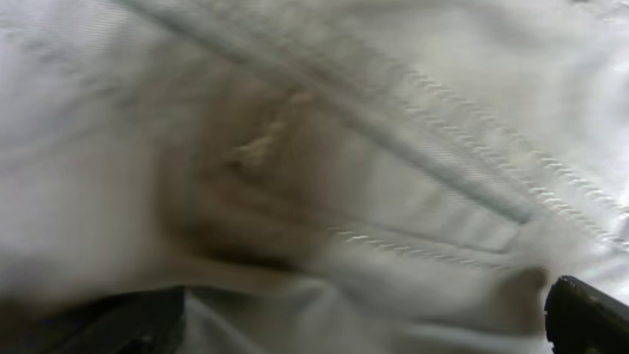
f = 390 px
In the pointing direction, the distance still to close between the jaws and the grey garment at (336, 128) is 0.03 m.
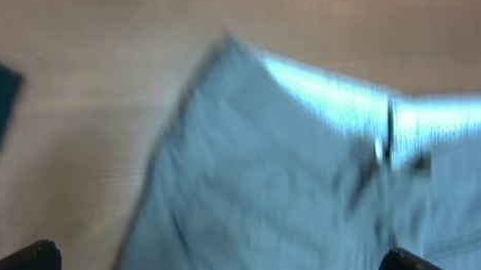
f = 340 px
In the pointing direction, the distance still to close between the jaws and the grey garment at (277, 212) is 0.17 m.
